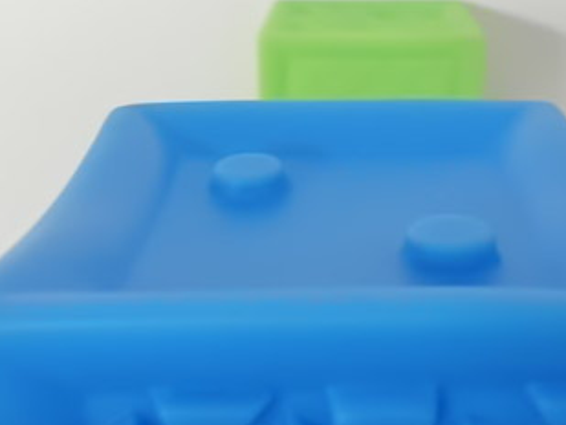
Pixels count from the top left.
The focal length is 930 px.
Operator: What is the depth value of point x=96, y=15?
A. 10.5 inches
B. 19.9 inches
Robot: A
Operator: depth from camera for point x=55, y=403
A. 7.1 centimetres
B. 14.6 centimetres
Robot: A
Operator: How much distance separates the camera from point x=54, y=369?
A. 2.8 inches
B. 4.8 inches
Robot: A
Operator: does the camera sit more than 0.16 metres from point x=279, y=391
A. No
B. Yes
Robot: A
